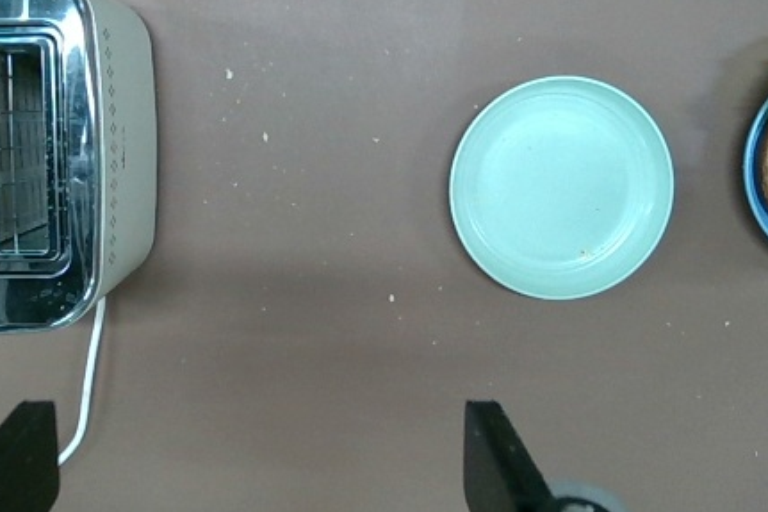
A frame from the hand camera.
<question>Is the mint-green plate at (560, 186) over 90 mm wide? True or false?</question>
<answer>true</answer>
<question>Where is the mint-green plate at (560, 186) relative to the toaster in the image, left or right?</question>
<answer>right</answer>
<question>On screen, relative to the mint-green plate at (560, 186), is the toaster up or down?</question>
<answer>up</answer>
